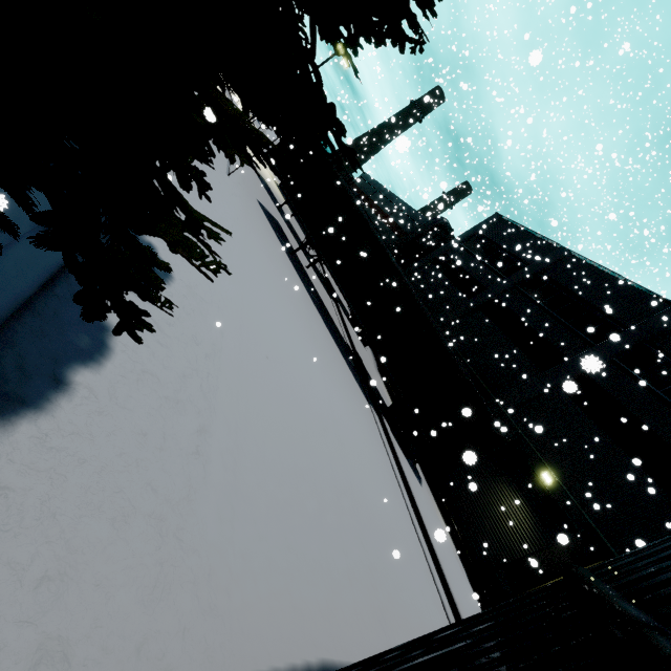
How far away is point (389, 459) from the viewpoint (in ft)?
40.1

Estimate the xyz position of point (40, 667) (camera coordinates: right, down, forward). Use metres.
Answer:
(-1.62, 1.82, 1.84)

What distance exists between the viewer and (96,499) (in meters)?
2.55

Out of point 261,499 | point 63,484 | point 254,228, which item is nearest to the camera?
point 63,484

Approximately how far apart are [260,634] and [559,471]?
647 inches

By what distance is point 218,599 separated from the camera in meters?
3.16

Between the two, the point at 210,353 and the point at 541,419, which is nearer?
the point at 210,353

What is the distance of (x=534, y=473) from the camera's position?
52.4 ft

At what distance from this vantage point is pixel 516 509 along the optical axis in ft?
50.3

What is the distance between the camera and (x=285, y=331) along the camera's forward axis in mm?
9438

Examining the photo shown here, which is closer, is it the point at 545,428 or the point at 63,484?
the point at 63,484

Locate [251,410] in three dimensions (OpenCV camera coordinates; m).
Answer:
(-1.38, 1.22, 5.48)

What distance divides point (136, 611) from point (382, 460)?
9612 millimetres

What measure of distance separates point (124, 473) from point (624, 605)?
10.8 feet

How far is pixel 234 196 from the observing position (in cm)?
1245

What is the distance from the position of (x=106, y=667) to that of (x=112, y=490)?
1085 millimetres

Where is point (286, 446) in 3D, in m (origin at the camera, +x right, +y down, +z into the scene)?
(-0.86, 1.95, 5.92)

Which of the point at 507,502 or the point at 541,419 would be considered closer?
the point at 507,502

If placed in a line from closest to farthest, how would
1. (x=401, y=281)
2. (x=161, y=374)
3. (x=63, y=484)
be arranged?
1. (x=63, y=484)
2. (x=161, y=374)
3. (x=401, y=281)

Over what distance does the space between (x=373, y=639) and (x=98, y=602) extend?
181 inches

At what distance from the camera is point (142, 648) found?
2.30 m

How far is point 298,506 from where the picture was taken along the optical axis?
5191mm

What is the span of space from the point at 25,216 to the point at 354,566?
6600 mm
